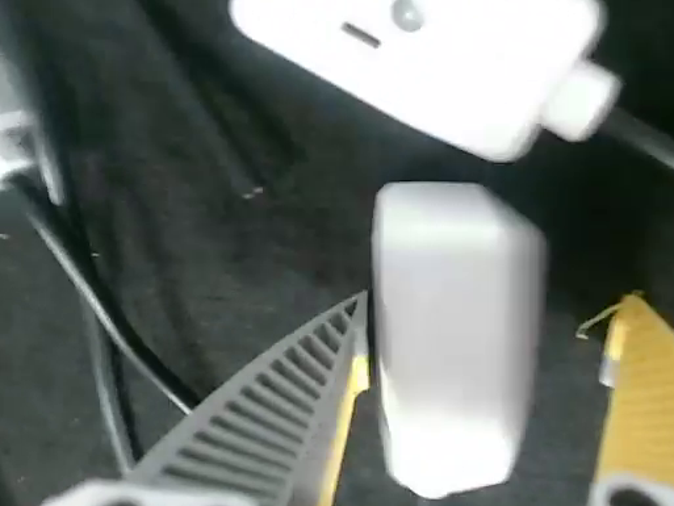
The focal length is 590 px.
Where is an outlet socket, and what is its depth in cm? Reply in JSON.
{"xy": [414, 24], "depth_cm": 10.1}
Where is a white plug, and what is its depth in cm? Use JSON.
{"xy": [453, 334], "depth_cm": 11.7}
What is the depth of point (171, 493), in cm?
7.5
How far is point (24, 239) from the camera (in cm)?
17.7
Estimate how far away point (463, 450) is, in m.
0.13
